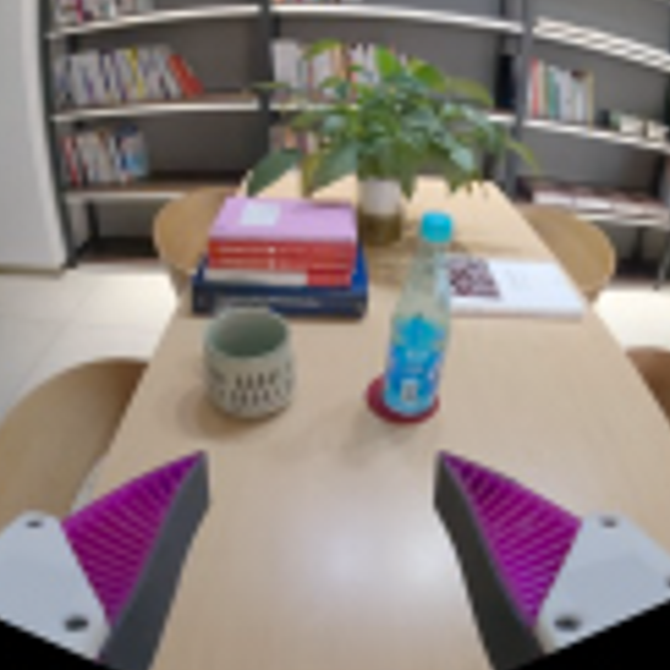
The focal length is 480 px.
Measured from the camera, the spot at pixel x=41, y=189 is 1.94 m away.
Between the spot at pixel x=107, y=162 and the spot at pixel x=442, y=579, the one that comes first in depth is the spot at pixel x=442, y=579.
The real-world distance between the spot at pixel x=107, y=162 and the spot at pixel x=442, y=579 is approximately 2.33 m.
